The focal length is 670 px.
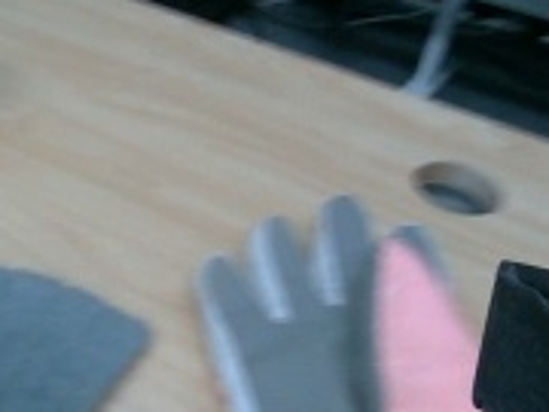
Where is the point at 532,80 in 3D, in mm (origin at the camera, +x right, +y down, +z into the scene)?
(651, -318, 1900)

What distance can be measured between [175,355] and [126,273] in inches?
2.13

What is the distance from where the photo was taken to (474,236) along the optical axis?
38.0 centimetres

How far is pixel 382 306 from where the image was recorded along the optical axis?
0.851ft

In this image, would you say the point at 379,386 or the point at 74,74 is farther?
the point at 74,74

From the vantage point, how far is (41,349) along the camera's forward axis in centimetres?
25.7

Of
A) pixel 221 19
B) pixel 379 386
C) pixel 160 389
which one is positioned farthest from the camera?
pixel 221 19

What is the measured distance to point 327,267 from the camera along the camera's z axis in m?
0.301

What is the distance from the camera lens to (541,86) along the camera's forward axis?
1.888 meters

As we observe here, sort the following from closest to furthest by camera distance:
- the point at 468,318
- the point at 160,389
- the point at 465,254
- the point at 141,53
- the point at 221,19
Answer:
the point at 160,389
the point at 468,318
the point at 465,254
the point at 141,53
the point at 221,19

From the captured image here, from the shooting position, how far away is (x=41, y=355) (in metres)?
0.255

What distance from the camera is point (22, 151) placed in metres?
0.371

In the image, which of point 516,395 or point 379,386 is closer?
point 516,395

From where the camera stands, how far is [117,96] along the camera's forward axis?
0.431m

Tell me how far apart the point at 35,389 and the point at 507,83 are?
1.805m

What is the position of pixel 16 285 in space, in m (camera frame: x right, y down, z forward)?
(-0.116, 0.035, 0.283)

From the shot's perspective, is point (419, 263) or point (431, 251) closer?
point (419, 263)

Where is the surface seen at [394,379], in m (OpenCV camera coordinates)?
(0.042, 0.062, 0.242)

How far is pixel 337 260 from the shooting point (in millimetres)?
305

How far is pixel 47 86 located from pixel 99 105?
40 millimetres

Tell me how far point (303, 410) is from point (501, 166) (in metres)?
0.256

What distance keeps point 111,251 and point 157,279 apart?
29 mm

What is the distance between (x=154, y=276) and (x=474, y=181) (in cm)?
20.7
